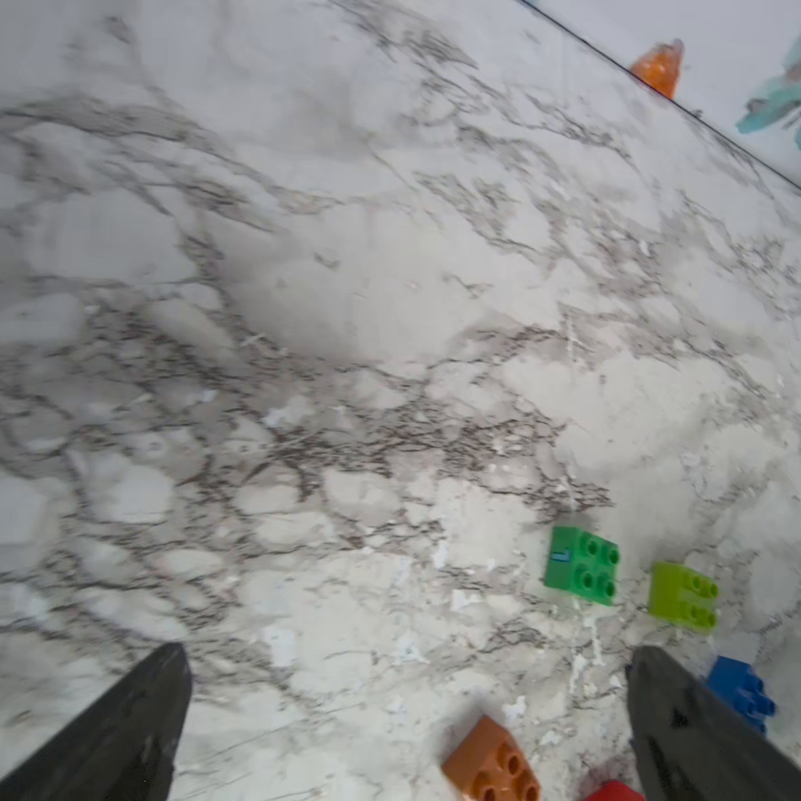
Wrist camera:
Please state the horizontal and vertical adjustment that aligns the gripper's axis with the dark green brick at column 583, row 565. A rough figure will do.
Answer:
10 cm right, 9 cm down
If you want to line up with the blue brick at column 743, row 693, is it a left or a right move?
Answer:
Right
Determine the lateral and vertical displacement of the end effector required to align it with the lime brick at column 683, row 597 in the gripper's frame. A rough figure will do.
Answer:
17 cm right, 13 cm down
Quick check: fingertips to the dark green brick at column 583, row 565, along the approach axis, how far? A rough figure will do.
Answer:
12 cm
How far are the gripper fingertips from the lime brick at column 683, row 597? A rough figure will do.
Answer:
24 cm
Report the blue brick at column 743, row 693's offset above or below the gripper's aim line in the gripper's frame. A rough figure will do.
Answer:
18 cm down
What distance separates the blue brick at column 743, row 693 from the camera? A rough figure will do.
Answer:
27 cm
